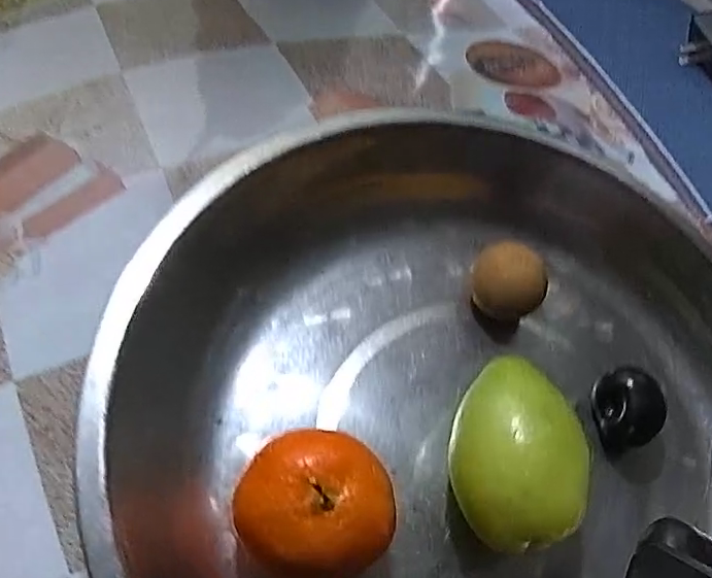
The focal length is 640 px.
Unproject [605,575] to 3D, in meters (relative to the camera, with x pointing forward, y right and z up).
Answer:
(0.174, 0.081, -0.085)

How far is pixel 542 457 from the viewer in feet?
0.494

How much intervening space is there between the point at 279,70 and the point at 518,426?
180mm

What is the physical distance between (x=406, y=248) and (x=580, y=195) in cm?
7.0

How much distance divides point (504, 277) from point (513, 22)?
0.654ft

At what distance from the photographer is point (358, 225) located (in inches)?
8.40

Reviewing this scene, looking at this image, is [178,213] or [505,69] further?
[505,69]

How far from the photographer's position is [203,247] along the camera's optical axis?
6.87 inches

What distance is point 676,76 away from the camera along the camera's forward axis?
350mm

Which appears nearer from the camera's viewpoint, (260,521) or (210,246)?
(260,521)

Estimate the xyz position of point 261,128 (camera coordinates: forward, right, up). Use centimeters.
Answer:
(23.7, -3.5, 6.3)

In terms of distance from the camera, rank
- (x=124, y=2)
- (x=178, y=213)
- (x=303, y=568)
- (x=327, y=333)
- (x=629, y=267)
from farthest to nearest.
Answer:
(x=124, y=2) > (x=629, y=267) > (x=327, y=333) > (x=178, y=213) > (x=303, y=568)

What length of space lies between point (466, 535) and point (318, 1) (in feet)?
0.843

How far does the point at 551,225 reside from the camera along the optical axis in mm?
231

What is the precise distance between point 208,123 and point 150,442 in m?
0.135

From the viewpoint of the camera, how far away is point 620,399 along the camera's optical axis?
0.187 m

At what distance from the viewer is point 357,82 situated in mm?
264

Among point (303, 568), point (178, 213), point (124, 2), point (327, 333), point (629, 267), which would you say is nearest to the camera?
point (303, 568)

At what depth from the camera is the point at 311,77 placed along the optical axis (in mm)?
260

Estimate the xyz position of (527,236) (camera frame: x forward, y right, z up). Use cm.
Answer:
(23.2, 6.4, 2.1)

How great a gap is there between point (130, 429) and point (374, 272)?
0.100 meters

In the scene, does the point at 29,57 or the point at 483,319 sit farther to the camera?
the point at 29,57

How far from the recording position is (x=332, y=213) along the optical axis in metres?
0.208
